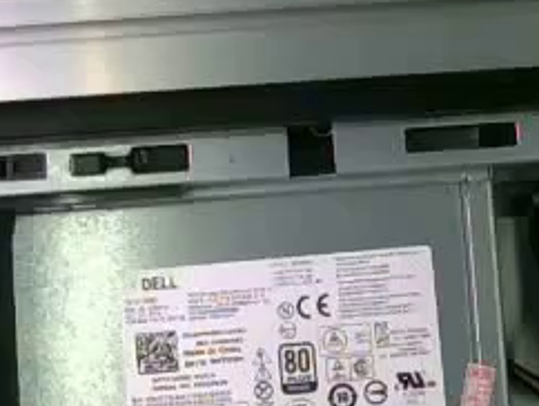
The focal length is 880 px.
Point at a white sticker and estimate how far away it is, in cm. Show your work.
Pixel: (324, 340)
Opposite edges: (127, 359), (438, 332)
Span in pixels = sqrt((438 - 127)^2 + (359 - 332)^2) = 312 px
Actual span: about 7.6 cm
Depth = focal length * actual span / span in pixels = 880 * 7.6 / 312 = 21.4 cm
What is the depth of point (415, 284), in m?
0.218
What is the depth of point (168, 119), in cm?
20.7
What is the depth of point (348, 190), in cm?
21.7
